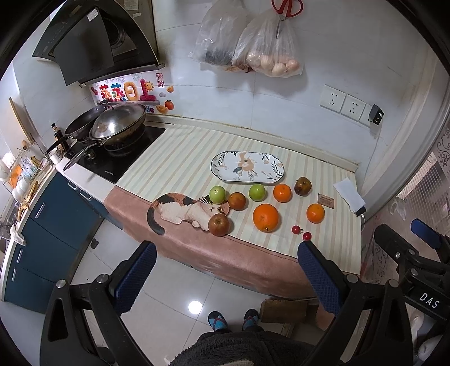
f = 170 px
the brown apple at pixel [219, 223] broader than 3 inches -> No
For the plate at pixel [244, 167] and the green apple at pixel [218, 194], which is farther from the camera? -> The plate
How long is the plate at pixel [244, 167], as best you can tell? -> ~11.0 inches
Quick one: depth of the brown apple at pixel [219, 223]? -> ~18.4 inches
